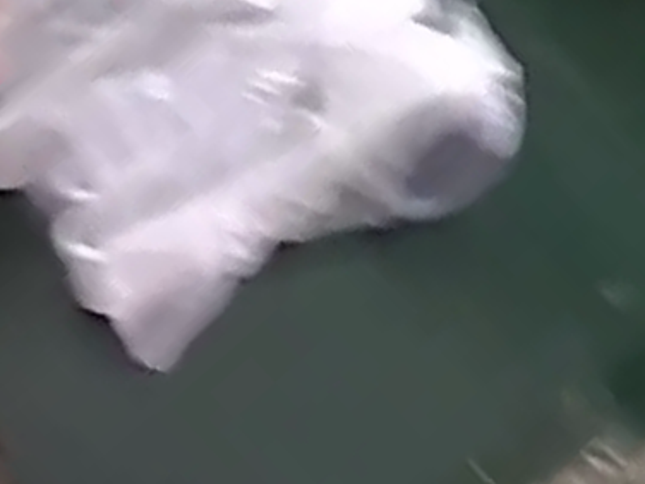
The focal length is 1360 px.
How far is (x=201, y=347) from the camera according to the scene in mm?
592

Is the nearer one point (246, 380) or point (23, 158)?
point (23, 158)

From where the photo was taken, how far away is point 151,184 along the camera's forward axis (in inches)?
19.55

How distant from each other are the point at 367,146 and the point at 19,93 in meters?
0.134

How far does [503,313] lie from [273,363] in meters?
0.102

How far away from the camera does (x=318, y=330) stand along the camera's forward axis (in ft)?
1.955

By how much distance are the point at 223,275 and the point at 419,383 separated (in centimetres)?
13.8

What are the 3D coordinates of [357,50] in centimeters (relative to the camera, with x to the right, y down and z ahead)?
(1.3, -6.9, 48.5)

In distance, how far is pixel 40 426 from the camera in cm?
60.1

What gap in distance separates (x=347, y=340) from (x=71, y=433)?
0.125m

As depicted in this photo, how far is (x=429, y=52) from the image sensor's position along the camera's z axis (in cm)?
49.8

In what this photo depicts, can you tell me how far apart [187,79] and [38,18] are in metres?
0.080

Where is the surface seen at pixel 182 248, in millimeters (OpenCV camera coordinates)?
(-49, 2, 482)

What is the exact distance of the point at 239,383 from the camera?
0.595 meters

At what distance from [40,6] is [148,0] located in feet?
0.138

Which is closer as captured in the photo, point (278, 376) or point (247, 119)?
point (247, 119)

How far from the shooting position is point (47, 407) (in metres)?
0.600

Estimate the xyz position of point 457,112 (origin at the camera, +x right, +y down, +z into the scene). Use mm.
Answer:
(50, -48, 502)

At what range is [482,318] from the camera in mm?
589

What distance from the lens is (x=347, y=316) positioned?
596 millimetres

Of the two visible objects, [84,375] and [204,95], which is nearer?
[204,95]
